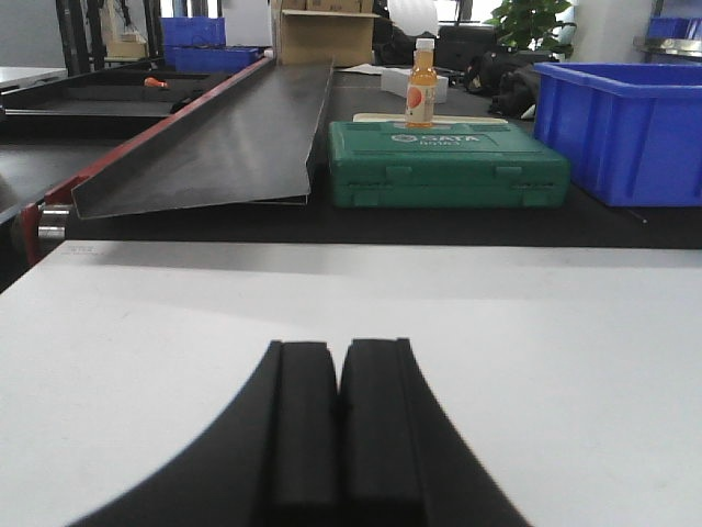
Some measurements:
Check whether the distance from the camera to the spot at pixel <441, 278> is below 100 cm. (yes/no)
Yes
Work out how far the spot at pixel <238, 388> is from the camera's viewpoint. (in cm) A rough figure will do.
47 cm
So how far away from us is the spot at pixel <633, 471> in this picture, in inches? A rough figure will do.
15 in
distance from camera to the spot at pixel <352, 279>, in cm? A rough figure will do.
66 cm
